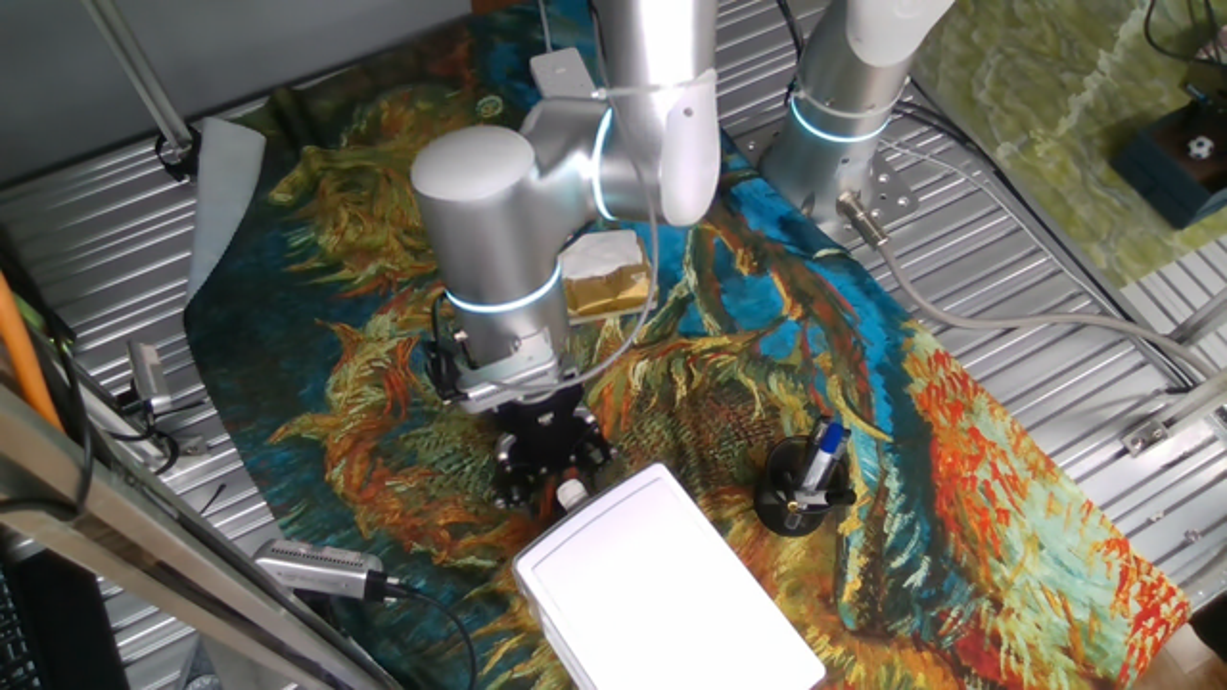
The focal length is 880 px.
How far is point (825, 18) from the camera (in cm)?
98.1
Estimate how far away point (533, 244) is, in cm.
70.2
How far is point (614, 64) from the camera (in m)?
0.697
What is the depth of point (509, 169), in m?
0.653
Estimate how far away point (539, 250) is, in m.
0.709
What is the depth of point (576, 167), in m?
0.714
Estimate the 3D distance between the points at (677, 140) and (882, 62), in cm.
39.6
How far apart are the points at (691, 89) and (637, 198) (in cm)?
9.5
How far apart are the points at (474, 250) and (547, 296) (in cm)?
9.4
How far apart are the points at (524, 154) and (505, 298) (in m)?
0.118
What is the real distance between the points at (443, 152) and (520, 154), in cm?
6.0
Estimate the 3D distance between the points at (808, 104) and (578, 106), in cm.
42.5
